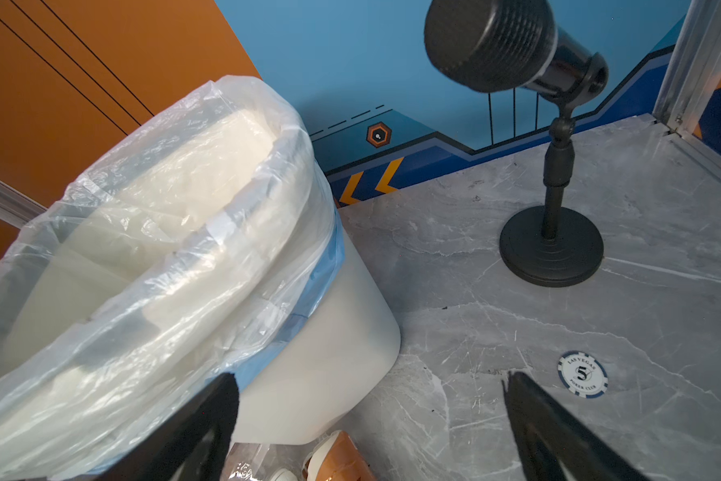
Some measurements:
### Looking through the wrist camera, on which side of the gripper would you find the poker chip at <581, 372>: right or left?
right

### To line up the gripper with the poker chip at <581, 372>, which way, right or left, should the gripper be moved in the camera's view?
right

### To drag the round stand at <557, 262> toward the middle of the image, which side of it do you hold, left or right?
left

